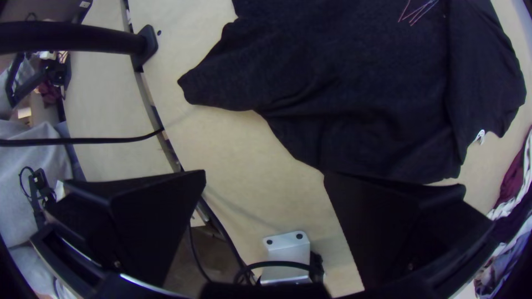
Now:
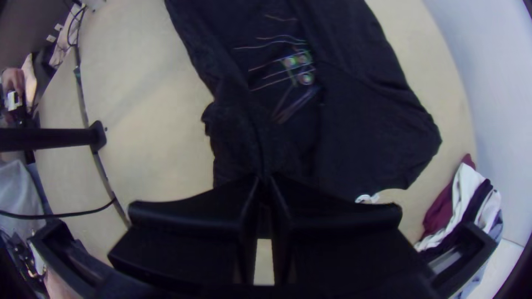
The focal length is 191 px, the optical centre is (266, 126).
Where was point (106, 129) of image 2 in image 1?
[159, 33]
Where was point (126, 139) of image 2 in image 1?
[190, 37]
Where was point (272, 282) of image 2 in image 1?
hidden
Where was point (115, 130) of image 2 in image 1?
[173, 30]
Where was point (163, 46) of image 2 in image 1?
out of view
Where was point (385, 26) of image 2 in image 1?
out of view
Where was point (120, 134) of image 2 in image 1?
[180, 32]
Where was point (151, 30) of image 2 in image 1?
out of view
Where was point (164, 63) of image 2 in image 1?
out of view
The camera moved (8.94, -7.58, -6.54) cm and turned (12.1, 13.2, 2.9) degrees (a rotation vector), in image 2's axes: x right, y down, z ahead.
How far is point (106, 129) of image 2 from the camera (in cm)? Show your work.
In image 1: (159, 33)
Lens distortion: too large to triangulate
Estimated depth: about 23.9 cm
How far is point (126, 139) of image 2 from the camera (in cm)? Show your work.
In image 1: (190, 37)
Lens distortion: too large to triangulate
Estimated depth: about 24.0 cm
